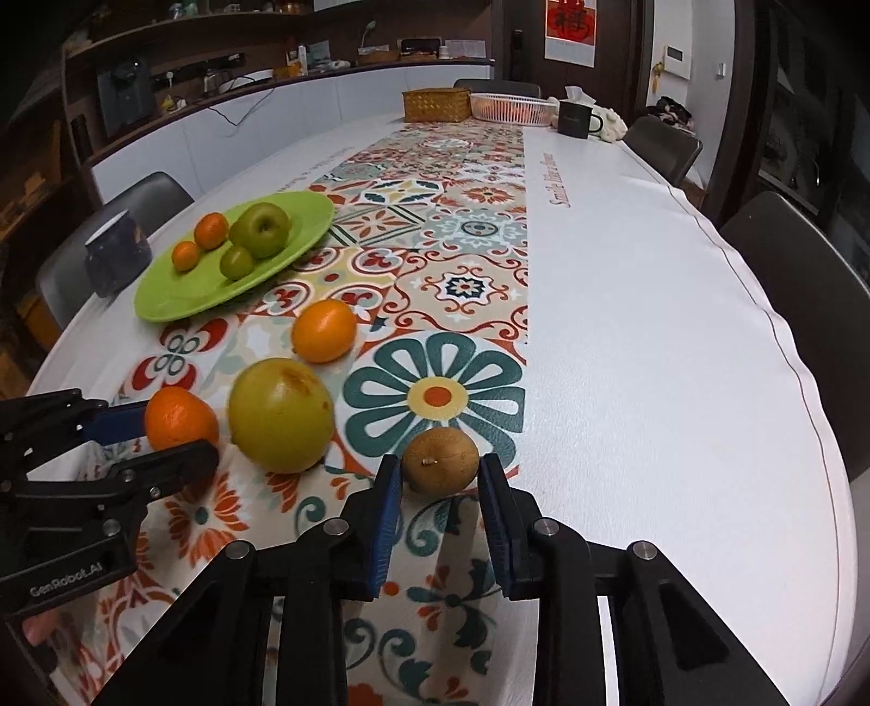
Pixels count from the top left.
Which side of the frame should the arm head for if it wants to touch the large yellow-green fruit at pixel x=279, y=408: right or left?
left
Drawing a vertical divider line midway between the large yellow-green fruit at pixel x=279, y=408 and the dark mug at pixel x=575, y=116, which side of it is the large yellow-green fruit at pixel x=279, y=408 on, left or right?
left
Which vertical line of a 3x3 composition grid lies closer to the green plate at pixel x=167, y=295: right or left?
left
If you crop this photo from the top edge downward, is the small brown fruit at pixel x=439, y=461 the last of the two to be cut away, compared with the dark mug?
yes
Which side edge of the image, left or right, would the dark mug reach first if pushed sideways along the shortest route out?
right
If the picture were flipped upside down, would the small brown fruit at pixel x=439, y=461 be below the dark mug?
no
